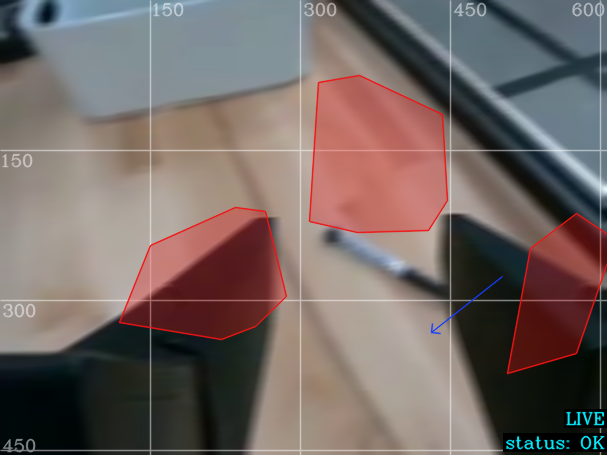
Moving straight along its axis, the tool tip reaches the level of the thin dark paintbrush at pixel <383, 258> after 15 cm.
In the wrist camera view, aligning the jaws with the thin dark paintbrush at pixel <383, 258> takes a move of 2 cm to the right and 9 cm down.
